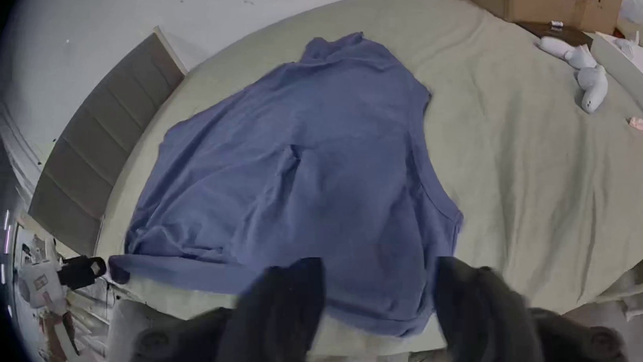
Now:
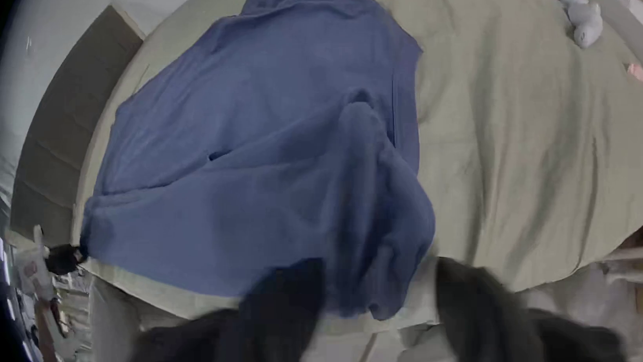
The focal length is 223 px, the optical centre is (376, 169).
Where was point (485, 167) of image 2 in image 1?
[507, 227]
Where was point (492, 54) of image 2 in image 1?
[513, 132]
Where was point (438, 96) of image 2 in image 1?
[472, 172]
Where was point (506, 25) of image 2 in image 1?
[524, 101]
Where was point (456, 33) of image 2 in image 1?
[484, 114]
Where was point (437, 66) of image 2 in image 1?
[470, 145]
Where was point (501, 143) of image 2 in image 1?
[519, 207]
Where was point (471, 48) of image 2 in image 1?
[497, 128]
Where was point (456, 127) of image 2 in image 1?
[485, 197]
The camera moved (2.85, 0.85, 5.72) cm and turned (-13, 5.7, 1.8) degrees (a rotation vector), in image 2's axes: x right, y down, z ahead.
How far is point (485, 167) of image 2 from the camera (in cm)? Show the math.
Same point in image 1: (507, 227)
Lens distortion: too large to triangulate
Estimated depth ≈ 14.7 cm
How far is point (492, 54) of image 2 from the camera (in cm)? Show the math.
Same point in image 1: (513, 132)
Lens distortion: too large to triangulate
Estimated depth ≈ 18.7 cm
